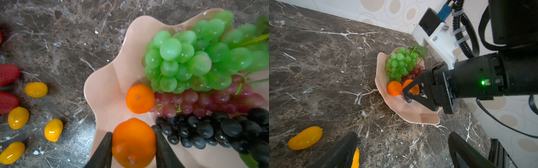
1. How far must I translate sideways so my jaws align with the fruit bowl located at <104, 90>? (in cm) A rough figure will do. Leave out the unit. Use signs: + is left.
4
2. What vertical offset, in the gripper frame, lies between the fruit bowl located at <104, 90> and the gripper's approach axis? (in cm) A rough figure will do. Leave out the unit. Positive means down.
-2
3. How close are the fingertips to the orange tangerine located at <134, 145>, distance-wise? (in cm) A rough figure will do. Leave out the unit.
2
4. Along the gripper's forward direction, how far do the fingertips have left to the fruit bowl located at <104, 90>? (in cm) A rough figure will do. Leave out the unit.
5
